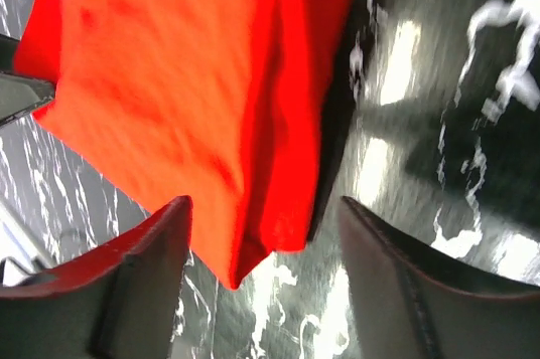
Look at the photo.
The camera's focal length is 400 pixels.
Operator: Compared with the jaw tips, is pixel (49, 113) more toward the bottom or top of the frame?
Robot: top
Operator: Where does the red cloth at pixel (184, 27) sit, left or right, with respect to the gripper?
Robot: left
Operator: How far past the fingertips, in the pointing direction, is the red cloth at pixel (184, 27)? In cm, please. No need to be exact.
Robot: 8
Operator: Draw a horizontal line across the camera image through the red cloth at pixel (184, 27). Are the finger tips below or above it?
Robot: below
